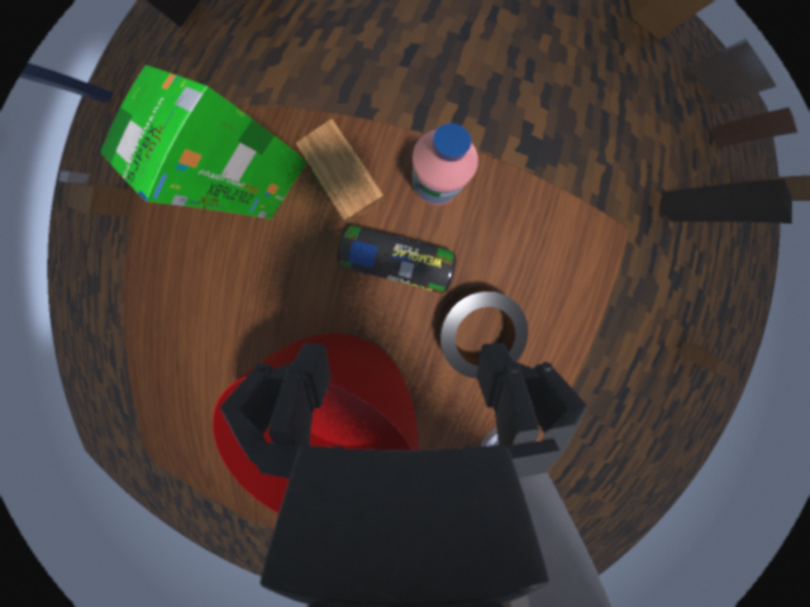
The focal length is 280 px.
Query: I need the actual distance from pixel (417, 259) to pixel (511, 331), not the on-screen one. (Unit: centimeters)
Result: 15.2
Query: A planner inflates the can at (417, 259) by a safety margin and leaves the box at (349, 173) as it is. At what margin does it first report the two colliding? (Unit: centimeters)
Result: 0.8
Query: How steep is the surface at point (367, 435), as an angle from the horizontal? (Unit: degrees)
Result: 1
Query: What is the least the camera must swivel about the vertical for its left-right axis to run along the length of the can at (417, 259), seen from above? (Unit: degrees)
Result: 15
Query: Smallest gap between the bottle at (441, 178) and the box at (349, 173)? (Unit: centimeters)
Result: 3.8
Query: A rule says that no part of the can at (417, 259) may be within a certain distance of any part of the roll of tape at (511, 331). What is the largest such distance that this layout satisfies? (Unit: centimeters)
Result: 1.7
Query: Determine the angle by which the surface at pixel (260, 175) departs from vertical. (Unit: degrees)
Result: 0
